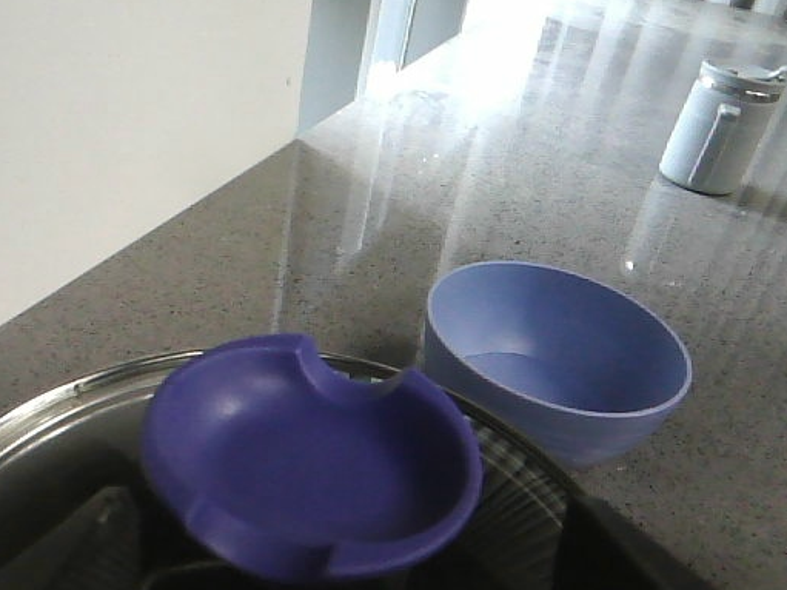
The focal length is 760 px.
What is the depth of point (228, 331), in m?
0.479
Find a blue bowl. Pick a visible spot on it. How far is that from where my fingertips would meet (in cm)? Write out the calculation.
Where the fingertips would meet: at (352, 545), depth ~ 11.6 cm
Blue bowl: at (550, 348), depth ~ 49.4 cm
Ahead = object depth - fingertip depth = 49.4 - 11.6 = 37.8 cm
Right of the fingertips ~ 12.7 cm
Down from the fingertips ~ -2.1 cm
Total distance = sqrt(ahead**2 + right**2 + down**2) = sqrt(37.8**2 + 12.7**2 + (-2.1)**2) = 39.9 cm
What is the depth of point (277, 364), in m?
0.156
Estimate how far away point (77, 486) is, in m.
0.193
